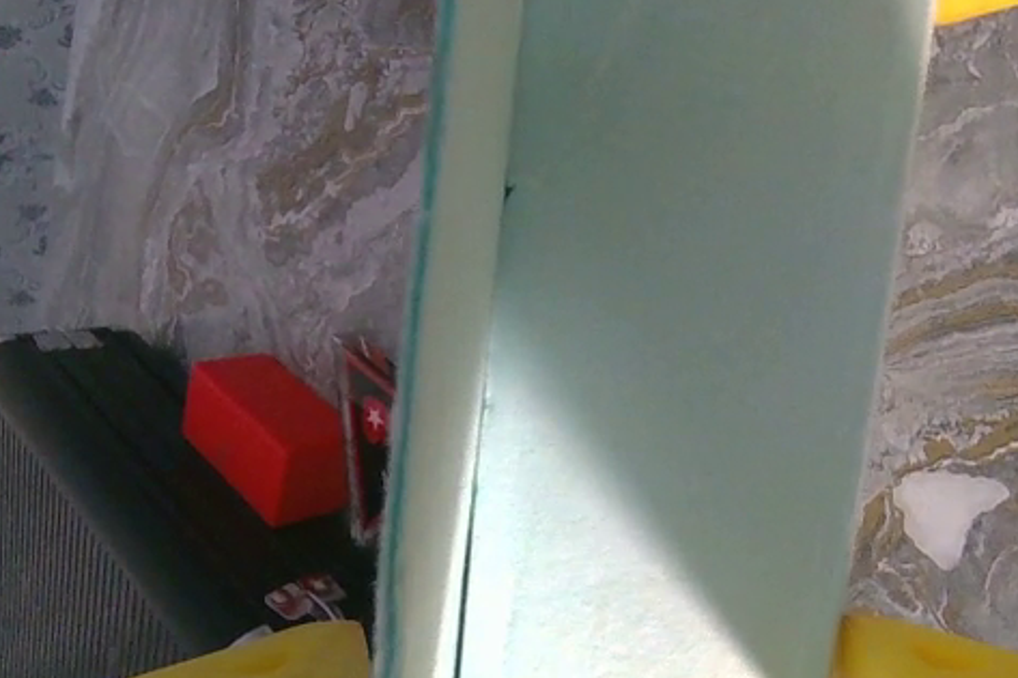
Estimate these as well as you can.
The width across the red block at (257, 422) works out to 1.5 inches.
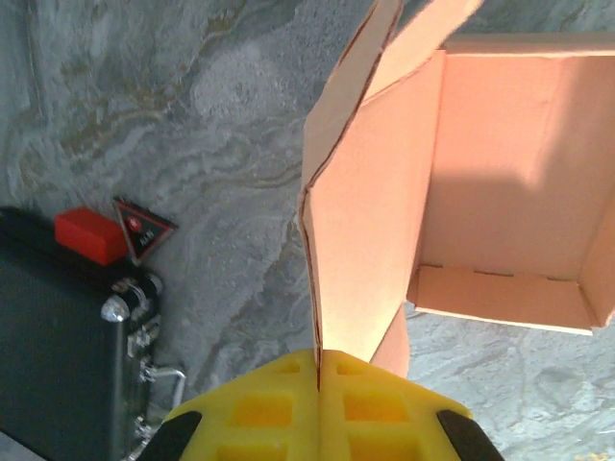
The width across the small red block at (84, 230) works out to 1.6 inches.
